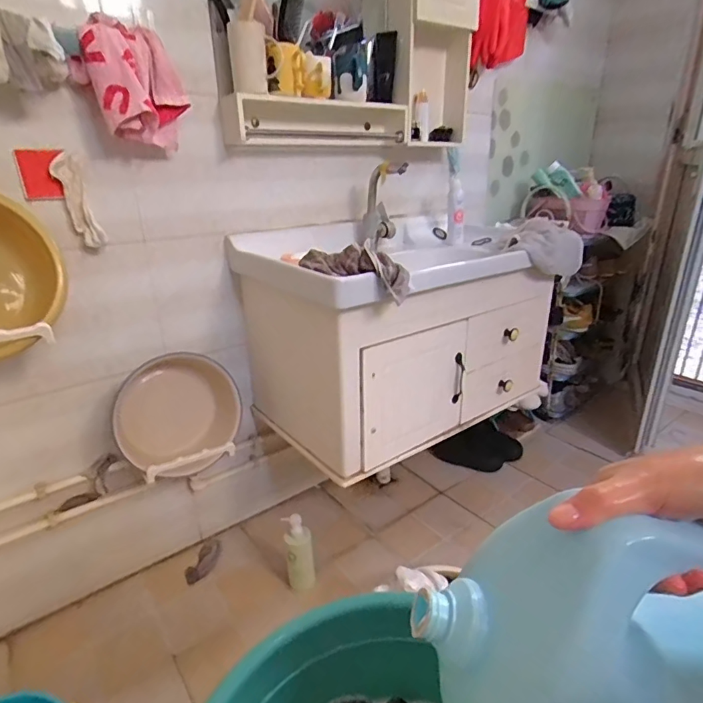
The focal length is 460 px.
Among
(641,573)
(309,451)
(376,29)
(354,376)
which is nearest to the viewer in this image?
(641,573)

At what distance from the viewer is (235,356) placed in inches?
48.20

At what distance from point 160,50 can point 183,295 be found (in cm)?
49.6

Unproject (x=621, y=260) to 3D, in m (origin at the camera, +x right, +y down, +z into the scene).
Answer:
(1.124, -0.377, 1.928)

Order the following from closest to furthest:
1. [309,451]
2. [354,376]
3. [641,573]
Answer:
[641,573], [354,376], [309,451]

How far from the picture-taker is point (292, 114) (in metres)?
1.112

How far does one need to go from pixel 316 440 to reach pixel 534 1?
4.966 feet

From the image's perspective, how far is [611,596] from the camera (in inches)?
10.47

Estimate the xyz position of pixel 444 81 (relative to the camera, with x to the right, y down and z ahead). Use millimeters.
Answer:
(274, -792, 1379)

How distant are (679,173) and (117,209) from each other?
5.699 feet

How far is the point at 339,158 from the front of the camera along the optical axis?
1.267 meters

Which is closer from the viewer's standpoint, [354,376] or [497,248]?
[354,376]

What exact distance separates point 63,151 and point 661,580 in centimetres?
109.6

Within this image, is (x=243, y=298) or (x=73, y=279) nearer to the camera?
(x=73, y=279)

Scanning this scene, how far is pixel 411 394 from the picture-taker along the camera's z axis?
43.53 inches

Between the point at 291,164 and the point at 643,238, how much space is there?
5.052 ft

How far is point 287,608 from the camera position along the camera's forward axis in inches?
46.33

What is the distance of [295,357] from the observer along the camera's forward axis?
3.614 ft

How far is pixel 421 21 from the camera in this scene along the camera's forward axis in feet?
3.922

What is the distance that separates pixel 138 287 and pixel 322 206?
0.551 meters

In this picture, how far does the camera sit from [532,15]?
154.6cm

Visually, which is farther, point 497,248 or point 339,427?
point 497,248

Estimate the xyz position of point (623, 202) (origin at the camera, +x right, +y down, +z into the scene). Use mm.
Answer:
(1131, -618, 1931)
